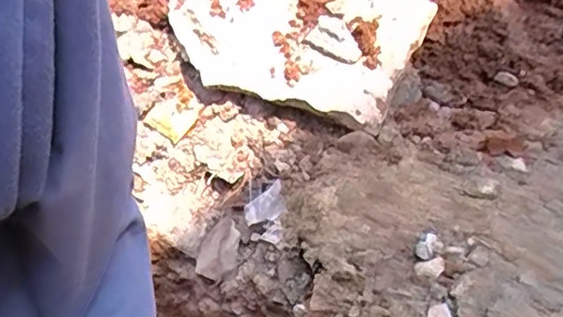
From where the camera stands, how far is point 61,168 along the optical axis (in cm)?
27.4

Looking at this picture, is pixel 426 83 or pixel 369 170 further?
pixel 426 83

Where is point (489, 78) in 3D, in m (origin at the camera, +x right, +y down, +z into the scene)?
(0.405, -0.156, 1.205)

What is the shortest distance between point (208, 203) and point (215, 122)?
0.168m

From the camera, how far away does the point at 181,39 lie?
1209 mm

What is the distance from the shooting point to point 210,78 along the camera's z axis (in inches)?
46.23

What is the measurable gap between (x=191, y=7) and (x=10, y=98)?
40.83 inches

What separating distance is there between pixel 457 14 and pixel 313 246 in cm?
59.6

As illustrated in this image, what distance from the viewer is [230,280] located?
114.6 centimetres

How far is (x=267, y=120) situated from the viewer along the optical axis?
117.1cm

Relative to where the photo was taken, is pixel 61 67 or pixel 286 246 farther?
pixel 286 246

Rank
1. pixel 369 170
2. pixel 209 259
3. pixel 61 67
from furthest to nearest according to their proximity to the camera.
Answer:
pixel 209 259 → pixel 369 170 → pixel 61 67

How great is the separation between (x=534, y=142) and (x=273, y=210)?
483mm

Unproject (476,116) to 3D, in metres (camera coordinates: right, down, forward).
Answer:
(0.367, -0.079, 1.160)

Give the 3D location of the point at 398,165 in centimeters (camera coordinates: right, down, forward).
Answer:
(20.4, 1.3, 106.3)

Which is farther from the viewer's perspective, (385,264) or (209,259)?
(209,259)

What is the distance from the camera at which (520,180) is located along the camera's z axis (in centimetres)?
103.0

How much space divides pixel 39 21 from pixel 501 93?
108.6cm

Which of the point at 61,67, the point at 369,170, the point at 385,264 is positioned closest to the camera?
the point at 61,67

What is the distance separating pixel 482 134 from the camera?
1107 mm

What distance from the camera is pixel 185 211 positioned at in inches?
48.40

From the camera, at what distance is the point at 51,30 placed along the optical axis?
23.1 cm

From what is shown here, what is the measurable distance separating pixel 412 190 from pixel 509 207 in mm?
152
